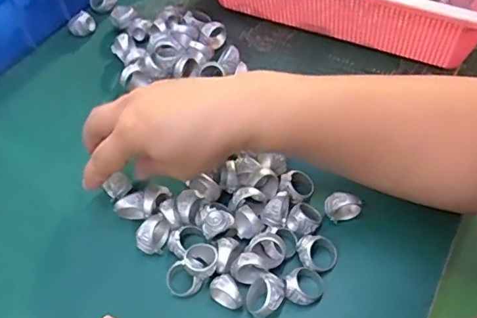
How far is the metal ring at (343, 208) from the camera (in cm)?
37.2
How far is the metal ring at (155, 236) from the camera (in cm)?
36.7
